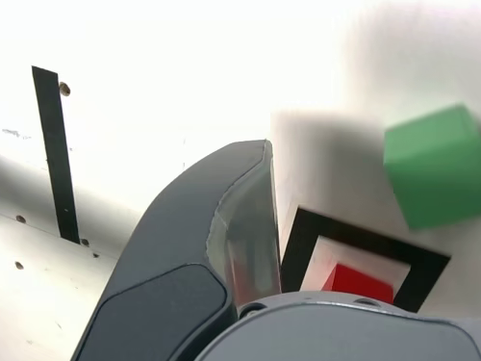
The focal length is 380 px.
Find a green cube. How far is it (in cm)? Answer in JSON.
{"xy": [436, 156], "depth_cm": 15.7}
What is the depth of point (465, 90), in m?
0.178
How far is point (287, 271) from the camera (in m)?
0.267
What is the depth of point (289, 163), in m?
0.225
